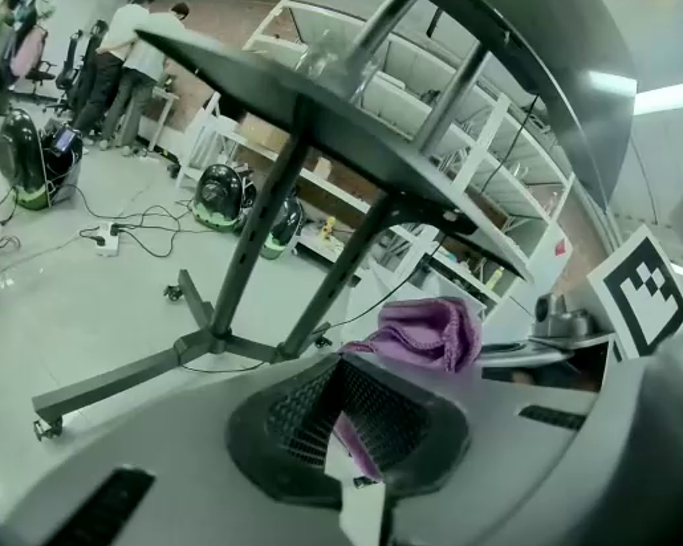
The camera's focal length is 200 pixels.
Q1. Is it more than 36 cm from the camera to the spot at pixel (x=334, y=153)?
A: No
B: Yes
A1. A

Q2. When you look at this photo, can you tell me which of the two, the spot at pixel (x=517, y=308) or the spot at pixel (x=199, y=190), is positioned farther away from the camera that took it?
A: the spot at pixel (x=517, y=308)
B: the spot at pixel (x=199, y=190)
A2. A

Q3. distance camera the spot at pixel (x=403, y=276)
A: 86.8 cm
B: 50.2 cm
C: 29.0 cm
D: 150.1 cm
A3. D

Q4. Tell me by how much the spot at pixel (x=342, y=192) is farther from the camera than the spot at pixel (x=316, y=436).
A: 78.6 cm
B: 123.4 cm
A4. B

